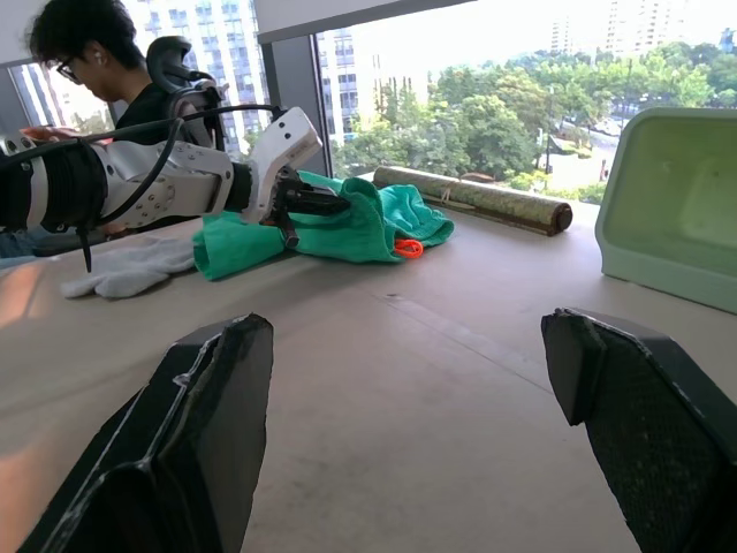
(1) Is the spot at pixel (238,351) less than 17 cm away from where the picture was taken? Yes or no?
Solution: yes
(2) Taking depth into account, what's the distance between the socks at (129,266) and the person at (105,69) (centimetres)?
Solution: Taking depth into account, the socks at (129,266) and the person at (105,69) are 64.1 cm apart.
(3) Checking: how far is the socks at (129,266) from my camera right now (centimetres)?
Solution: From the lens, the socks at (129,266) is about 55.0 cm away.
